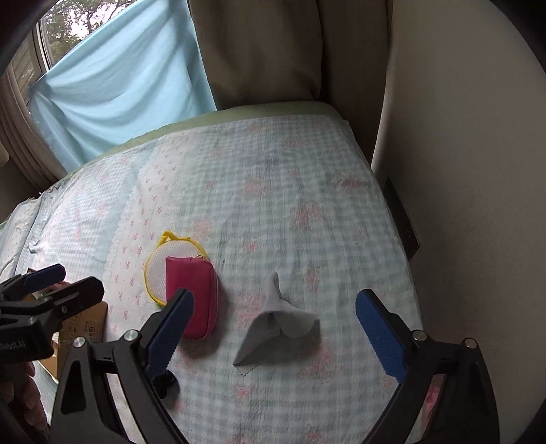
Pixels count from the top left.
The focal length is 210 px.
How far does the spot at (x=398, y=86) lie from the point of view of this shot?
I'd estimate 37.8 centimeters.
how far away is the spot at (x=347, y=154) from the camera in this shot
About 37.4 centimeters from the camera.
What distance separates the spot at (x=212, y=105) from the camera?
The camera is 76.5 centimeters from the spot at (x=212, y=105).
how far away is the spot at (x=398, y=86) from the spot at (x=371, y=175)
It comes to 32.8 centimeters.
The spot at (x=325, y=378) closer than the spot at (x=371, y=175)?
yes
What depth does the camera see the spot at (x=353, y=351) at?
About 20.2 centimeters from the camera.
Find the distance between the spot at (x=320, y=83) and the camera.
I'd say 51.0 centimeters.
